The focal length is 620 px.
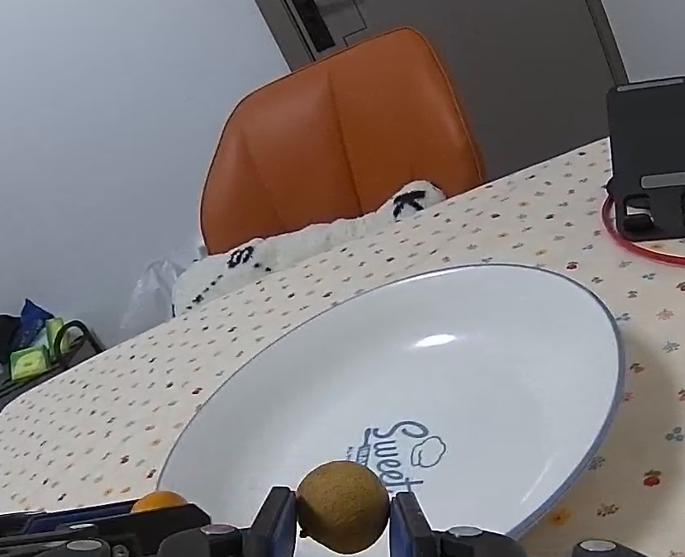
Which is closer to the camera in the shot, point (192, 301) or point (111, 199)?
point (192, 301)

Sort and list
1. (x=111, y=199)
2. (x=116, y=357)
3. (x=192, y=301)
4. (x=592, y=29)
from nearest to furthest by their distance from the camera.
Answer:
1. (x=116, y=357)
2. (x=192, y=301)
3. (x=592, y=29)
4. (x=111, y=199)

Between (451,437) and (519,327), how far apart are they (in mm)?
60

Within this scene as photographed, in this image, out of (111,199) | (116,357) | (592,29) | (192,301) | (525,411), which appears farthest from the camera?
(111,199)

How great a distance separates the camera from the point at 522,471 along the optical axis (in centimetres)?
21.3

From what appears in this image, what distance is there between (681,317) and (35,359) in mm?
1949

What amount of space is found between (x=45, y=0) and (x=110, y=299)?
3.299 feet

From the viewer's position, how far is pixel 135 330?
1.68m

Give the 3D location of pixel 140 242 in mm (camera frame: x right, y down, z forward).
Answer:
(-637, -123, 1880)

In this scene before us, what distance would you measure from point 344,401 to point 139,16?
5.420ft

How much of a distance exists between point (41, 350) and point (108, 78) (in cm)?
88.6

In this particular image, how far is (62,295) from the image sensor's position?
195.9 cm

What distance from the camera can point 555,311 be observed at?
0.837 ft

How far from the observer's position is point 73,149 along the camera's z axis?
1.77 metres

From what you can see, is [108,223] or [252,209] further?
[108,223]

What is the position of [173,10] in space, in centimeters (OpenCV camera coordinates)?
(-47.8, -77.8, 160.5)

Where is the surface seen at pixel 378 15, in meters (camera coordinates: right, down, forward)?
(0.097, -0.728, 1.590)

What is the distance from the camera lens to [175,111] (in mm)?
1721

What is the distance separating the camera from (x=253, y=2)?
1.60m

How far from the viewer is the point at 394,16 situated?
1.59 metres

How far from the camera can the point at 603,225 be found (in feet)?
1.23

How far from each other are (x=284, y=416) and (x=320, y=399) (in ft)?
0.07

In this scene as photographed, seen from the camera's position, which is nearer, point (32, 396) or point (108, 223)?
point (32, 396)
